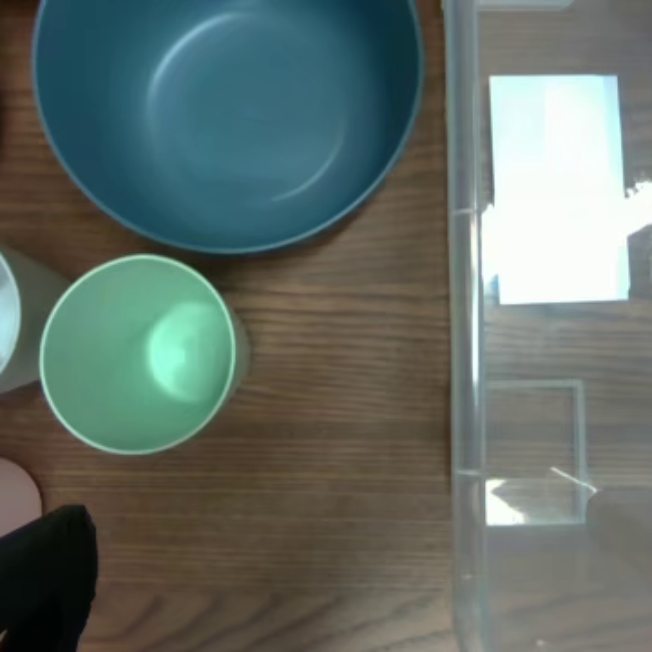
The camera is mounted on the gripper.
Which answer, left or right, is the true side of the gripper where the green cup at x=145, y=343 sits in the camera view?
left
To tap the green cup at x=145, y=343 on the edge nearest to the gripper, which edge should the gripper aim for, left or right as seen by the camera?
right
